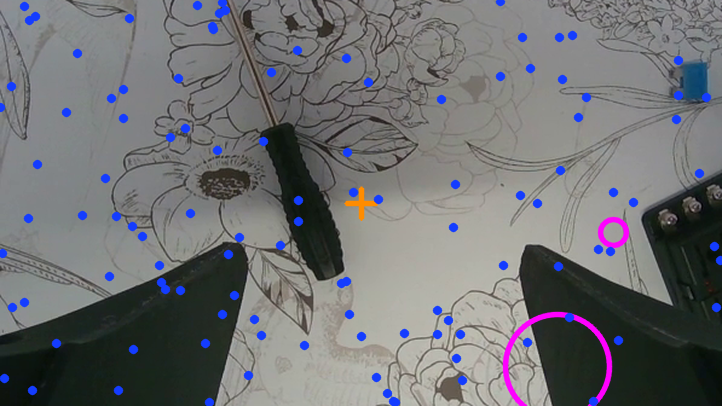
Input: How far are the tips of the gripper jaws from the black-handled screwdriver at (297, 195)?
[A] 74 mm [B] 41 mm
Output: [A] 74 mm
